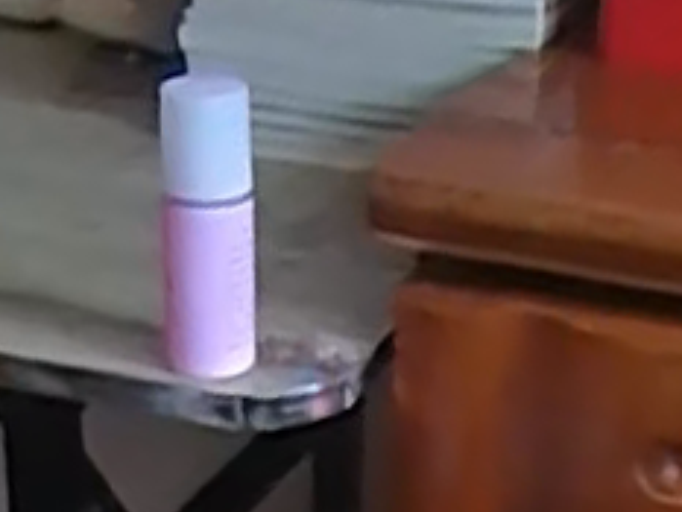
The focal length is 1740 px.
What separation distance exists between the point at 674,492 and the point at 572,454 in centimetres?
4.9

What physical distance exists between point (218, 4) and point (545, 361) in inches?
15.52

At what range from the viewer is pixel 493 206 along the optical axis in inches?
30.59

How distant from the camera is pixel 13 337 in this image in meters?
0.822

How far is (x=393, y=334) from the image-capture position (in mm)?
832

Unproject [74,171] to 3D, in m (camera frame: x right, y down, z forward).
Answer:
(-0.162, -0.052, 1.080)

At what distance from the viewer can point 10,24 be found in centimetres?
134.8

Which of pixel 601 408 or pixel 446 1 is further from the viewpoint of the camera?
pixel 446 1

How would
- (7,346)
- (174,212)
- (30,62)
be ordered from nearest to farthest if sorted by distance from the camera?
(174,212) → (7,346) → (30,62)

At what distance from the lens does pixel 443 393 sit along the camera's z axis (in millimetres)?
807

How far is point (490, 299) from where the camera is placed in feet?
2.567

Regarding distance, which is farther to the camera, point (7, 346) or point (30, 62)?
point (30, 62)

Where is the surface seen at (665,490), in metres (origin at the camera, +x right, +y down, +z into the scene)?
(0.146, 0.105, 0.772)

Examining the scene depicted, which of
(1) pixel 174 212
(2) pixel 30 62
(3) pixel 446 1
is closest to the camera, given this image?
(1) pixel 174 212

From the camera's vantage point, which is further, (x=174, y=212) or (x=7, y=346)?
(x=7, y=346)

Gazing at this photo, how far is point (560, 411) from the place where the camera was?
2.561 feet

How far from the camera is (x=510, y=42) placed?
39.84 inches

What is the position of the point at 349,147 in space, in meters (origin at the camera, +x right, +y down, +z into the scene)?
(0.006, -0.066, 1.073)

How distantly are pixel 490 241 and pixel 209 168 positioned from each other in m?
0.127

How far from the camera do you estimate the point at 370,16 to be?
3.327ft

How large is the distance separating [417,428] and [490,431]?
0.038 metres

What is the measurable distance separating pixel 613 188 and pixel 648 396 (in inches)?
4.28
